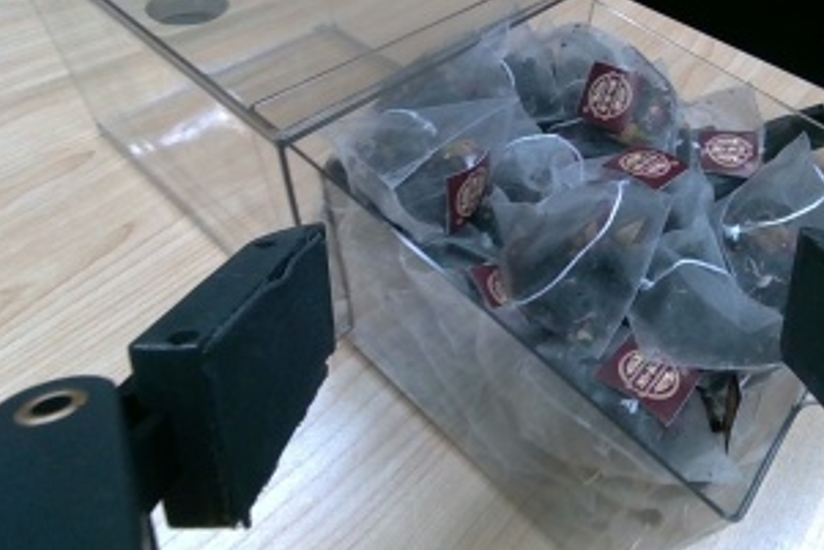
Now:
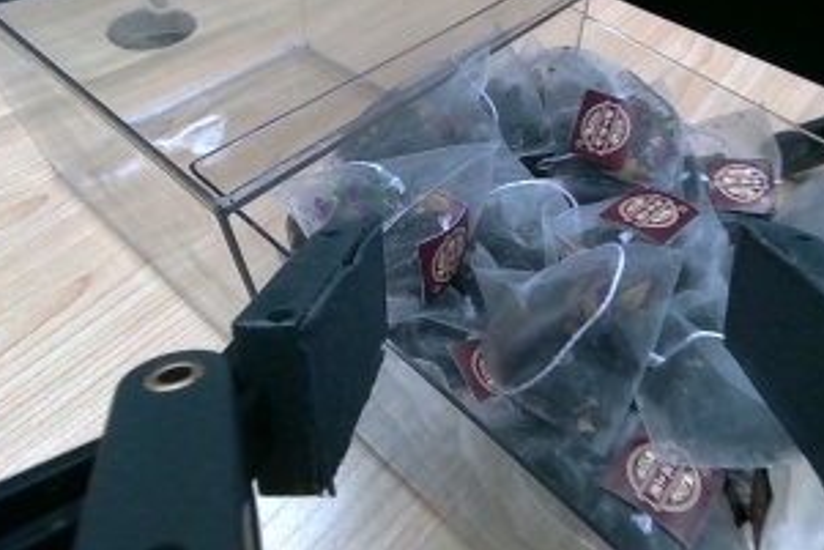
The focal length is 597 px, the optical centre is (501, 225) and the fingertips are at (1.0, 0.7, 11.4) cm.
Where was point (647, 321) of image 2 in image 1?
[640, 253]
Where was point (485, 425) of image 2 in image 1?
[505, 323]
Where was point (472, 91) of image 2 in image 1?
[493, 59]
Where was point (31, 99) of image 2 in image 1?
[91, 61]
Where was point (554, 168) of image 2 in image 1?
[563, 132]
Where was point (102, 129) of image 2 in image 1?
[152, 90]
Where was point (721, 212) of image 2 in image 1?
[710, 174]
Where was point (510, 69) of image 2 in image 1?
[526, 44]
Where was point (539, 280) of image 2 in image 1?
[548, 208]
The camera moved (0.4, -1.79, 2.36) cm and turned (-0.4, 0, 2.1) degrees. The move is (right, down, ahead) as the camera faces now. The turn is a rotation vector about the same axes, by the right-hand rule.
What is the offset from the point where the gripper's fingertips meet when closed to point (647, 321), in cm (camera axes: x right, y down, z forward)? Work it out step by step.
Match in image 1: (640, 253)
Lens distortion: small
Corrected for the turn = (640, 253) rotated by (0.4, 0, -2.1) degrees = (641, 244)
Shift in y = 244 - 321 = -77 px
Pixels from centre = 244 - 225 = 19 px
Depth = (focal length * move down - pixels from centre * move ahead) / shift = (597 * (-1.79) - 19 * 2.36) / (-77) = (-1068.63 - 44.84) / (-77) = -1113.47 / (-77) = 14.5 cm
Right of the camera = (x - centre x) * depth / focal length = (647 - 501) * 14.5 / 597 = 3.5 cm
Down from the camera = (y - centre y) * depth / focal length = (321 - 225) * 14.5 / 597 = 2.3 cm
Offset = (right, down, depth) - fingertips = (3.5, 2.3, 14.5) - (1.0, 0.7, 11.4) = (2.5, 1.6, 3.1) cm
Would closing now pinch that exact spot? no
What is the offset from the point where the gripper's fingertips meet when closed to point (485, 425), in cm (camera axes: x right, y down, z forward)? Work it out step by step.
Match in image 1: (505, 323)
Lens distortion: small
Corrected for the turn = (505, 323) rotated by (0.4, 0, -2.1) degrees = (509, 319)
Shift in y = 319 - 425 = -106 px
Pixels from centre = 319 - 225 = 94 px
Depth = (focal length * move down - pixels from centre * move ahead) / shift = (597 * (-1.79) - 94 * 2.36) / (-106) = (-1068.63 - 221.84) / (-106) = -1290.47 / (-106) = 12.2 cm
Right of the camera = (x - centre x) * depth / focal length = (485 - 501) * 12.2 / 597 = -0.3 cm
Down from the camera = (y - centre y) * depth / focal length = (425 - 225) * 12.2 / 597 = 4.1 cm
Offset = (right, down, depth) - fingertips = (-0.3, 4.1, 12.2) - (1.0, 0.7, 11.4) = (-1.3, 3.4, 0.8) cm
Would closing now pinch that exact spot? no
